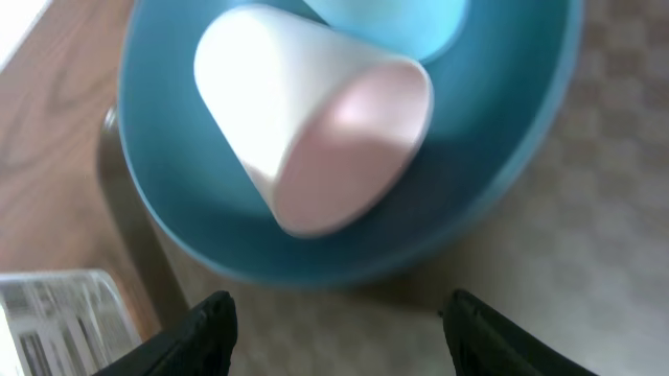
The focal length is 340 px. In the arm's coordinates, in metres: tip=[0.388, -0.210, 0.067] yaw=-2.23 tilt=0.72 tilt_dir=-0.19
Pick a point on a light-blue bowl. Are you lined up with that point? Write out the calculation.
Light-blue bowl: at (500, 73)
Going straight down, the gripper lands at: (390, 285)
Gap right in the picture ≈ 0.051 m
Gap up in the picture ≈ 0.086 m
Picture right, in the arm's axes = (cos(yaw), sin(yaw)) = (cos(-2.23), sin(-2.23)) = (-0.612, -0.790)
Picture up, in the arm's axes = (-sin(yaw), cos(yaw)) = (0.790, -0.612)
Move = gap right * picture right + gap up * picture up = 0.051 * (-0.612, -0.790) + 0.086 * (0.790, -0.612) = (0.037, -0.093) m
New position = tip + move = (0.388, -0.210) + (0.037, -0.093) = (0.425, -0.303) m
Length of the move = sqrt(0.037^2 + (-0.093)^2) = 0.100 m
Lined up (within 0.02 m)? 0.100 >= 0.02, so no
